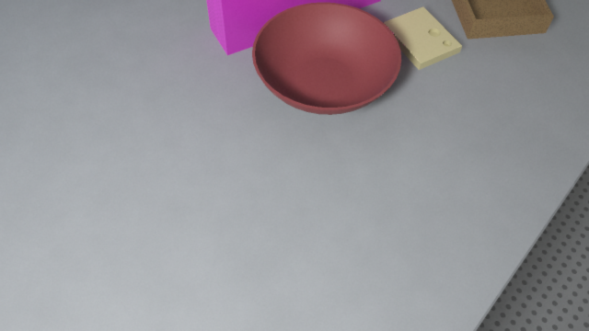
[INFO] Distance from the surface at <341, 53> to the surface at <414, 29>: 0.09 m
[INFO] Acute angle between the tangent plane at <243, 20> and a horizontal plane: 90 deg
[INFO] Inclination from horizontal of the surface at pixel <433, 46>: 0 deg
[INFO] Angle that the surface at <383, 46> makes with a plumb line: 31 deg
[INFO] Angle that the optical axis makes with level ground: 56 deg
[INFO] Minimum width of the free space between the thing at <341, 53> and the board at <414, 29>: 0.04 m
